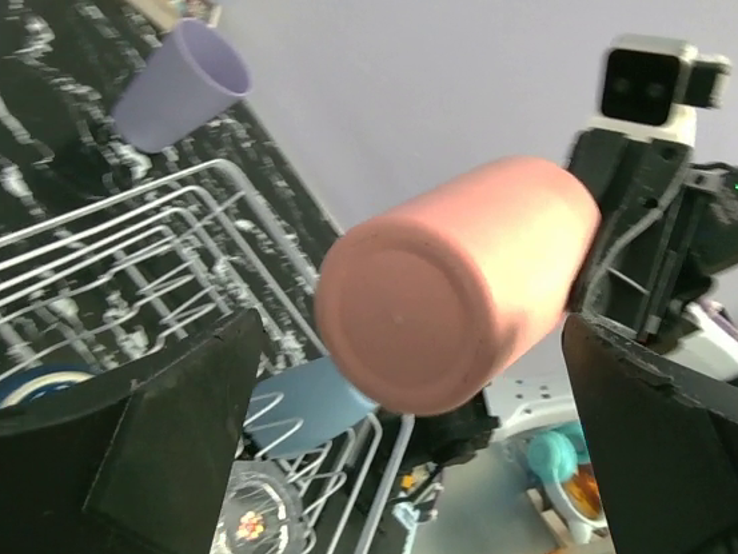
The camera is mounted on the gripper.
Prompt: Would the part of the dish rack seen at [111, 281] survive a crop that discards the right half of the image?
Response: Yes.

Prompt: If you pull the dish rack seen at [111, 281] toward the centre of the photo, on which side of it are you, right or left?
Response: Right.

